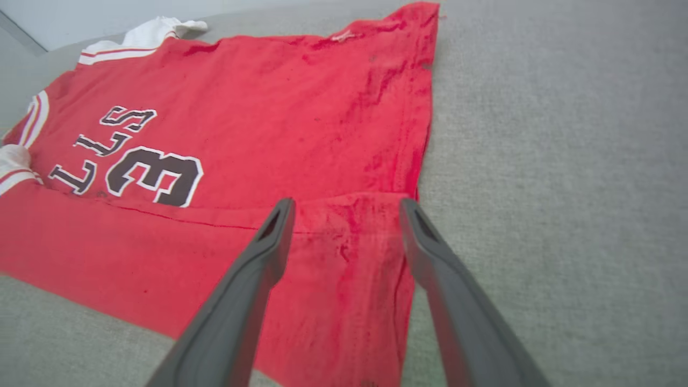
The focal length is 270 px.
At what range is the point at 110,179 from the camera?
19.4 centimetres

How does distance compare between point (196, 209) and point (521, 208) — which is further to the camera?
point (196, 209)

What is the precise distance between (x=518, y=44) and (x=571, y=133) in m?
0.09

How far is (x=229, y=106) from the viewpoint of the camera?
0.21m

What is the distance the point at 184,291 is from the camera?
142 mm

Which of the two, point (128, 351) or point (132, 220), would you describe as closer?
point (128, 351)

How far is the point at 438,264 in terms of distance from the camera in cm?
7.5

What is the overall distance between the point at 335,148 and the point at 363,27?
11.4 cm

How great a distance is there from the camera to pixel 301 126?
0.19 metres

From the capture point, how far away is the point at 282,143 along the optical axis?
0.18 m

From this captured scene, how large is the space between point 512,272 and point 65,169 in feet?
1.10

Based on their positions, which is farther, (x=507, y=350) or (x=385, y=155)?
(x=385, y=155)

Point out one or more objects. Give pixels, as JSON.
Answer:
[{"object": "band being straddled", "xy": [346, 204]}]

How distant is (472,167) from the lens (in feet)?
0.49

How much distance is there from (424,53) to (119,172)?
245mm

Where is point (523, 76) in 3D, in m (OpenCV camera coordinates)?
(0.127, -0.079, 0.179)

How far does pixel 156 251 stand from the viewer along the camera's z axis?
15.4 centimetres

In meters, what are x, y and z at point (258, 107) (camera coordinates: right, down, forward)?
(-0.066, -0.064, 0.206)
